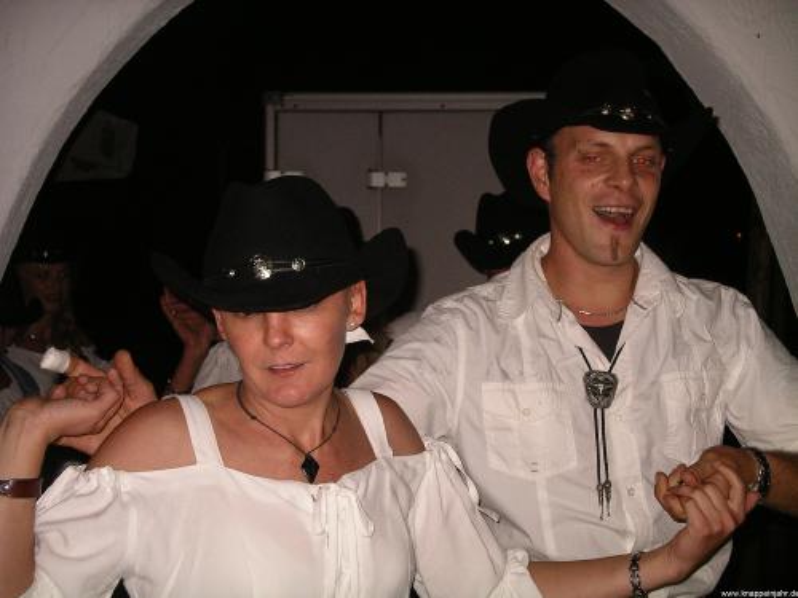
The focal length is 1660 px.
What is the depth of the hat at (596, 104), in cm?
220.0
